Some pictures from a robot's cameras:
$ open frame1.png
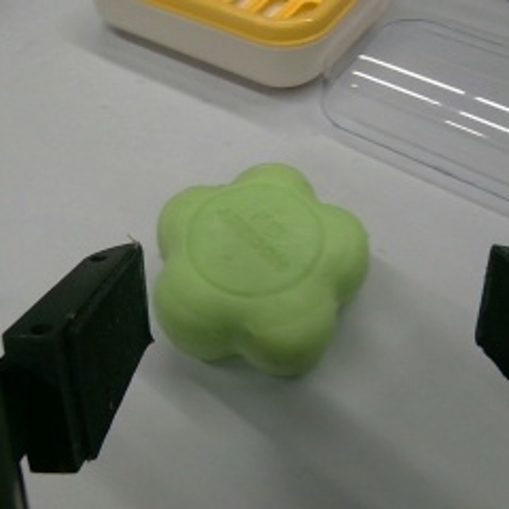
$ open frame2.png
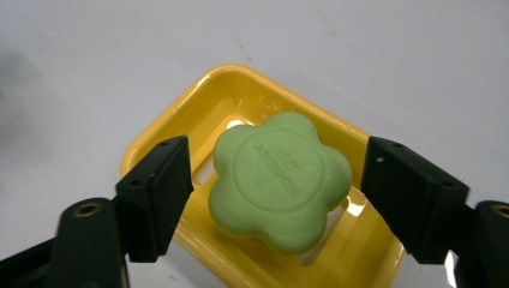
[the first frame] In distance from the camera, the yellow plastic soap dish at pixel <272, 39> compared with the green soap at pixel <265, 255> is farther.
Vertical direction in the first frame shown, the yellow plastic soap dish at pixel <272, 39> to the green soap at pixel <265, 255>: down.
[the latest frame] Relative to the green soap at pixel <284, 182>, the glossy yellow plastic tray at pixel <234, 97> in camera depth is farther.
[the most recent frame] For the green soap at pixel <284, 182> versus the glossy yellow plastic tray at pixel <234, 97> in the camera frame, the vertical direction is down.
